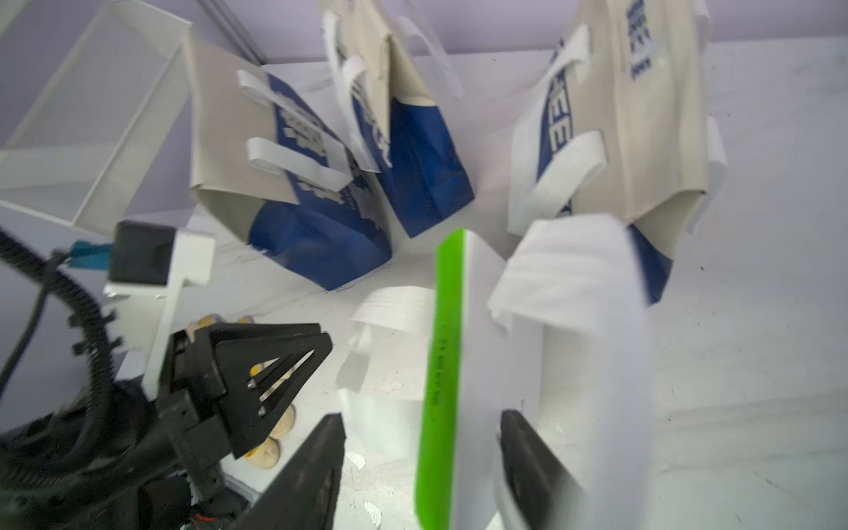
In the pointing direction, the distance still to close between the jaws and the white handle at x=346, y=76 is 9 inches.
Laterally, the white handle at x=346, y=76 lies away from the gripper tips by 3 inches left.
In the eye-in-hand camera, the up/down gap between the gripper's aim and the white handle at x=346, y=76 is 4 inches up.
